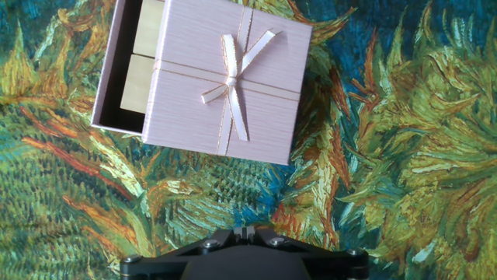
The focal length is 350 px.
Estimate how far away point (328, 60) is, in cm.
42.9
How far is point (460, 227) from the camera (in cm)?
42.4
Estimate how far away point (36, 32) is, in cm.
42.7
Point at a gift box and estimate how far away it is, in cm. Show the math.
Pixel: (220, 110)
Endpoints: (106, 57), (299, 92)
Size in pixels = √((299 - 106)² + (92 - 57)²) = 196 px
Actual size ≈ 20.5 cm
Depth = focal length × actual size / size in pixels = 350 × 20.5 / 196 = 36.6 cm
